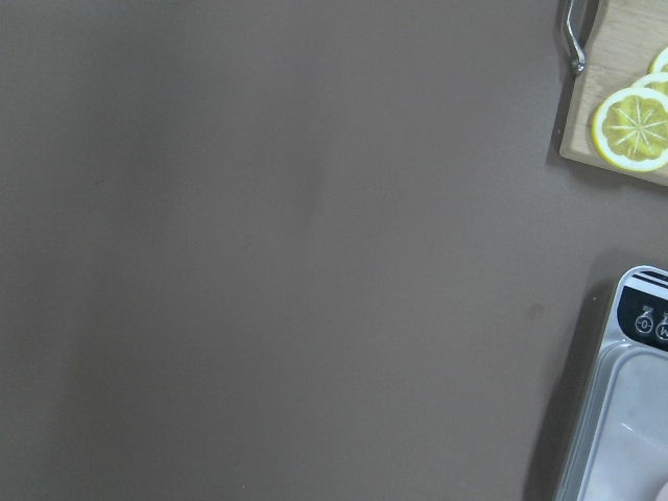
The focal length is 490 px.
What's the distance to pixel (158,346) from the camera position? About 33.3 cm.
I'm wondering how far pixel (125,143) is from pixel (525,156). About 28.5 cm.
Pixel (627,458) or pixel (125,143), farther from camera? Pixel (125,143).
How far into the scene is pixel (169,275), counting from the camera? About 33.7 cm.
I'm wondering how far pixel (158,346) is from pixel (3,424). About 11.7 cm.
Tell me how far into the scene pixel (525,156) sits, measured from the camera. About 34.7 cm.
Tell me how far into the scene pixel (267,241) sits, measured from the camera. About 34.0 cm.
